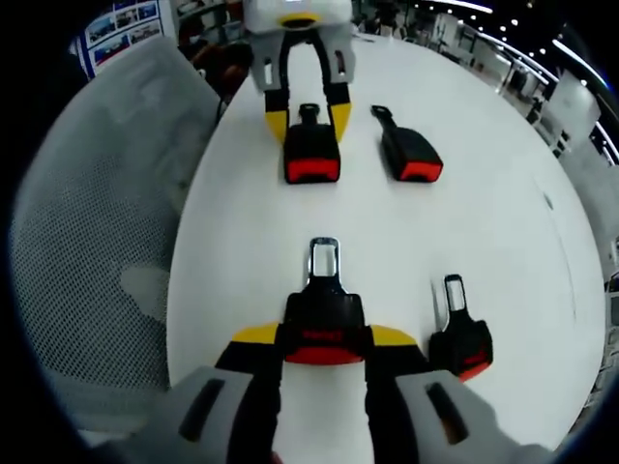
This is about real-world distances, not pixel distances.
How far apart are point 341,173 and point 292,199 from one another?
0.183 feet

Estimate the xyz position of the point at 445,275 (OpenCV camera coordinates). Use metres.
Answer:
(0.100, 0.029, 0.134)

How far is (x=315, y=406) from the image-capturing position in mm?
106

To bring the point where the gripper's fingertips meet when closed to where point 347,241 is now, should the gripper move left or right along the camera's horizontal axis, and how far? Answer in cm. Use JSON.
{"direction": "right", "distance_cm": 2.1}

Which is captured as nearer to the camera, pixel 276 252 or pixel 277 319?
pixel 277 319

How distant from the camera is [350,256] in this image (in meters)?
0.155

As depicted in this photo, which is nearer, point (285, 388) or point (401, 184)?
point (285, 388)

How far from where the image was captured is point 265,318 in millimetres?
134

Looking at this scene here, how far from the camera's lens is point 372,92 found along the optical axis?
287 mm

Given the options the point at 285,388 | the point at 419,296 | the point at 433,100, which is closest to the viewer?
the point at 285,388

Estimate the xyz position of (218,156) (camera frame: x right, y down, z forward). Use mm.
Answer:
(-115, -97, 209)

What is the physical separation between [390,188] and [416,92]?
0.315 metres

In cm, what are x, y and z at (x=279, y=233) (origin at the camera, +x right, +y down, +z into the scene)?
(-2.9, -0.4, 16.4)

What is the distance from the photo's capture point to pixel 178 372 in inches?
4.33

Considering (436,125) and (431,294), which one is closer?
(431,294)

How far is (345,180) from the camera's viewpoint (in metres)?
0.188

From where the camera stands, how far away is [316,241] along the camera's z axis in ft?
0.507

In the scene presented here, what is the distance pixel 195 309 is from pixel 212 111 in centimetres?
29.5

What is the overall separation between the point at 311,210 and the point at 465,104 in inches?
19.82

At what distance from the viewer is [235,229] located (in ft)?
0.544

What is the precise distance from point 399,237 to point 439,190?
82 millimetres

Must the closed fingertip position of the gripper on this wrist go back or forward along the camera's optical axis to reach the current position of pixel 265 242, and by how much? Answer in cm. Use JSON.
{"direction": "forward", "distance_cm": 3.5}

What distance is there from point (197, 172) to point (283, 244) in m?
0.141

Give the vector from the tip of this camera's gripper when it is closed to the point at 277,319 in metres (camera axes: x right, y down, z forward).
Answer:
(-0.031, -0.005, 0.009)

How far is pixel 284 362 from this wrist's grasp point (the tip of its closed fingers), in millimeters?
35

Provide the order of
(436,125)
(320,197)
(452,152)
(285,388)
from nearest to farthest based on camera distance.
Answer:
(285,388)
(320,197)
(452,152)
(436,125)

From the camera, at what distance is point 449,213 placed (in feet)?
0.569
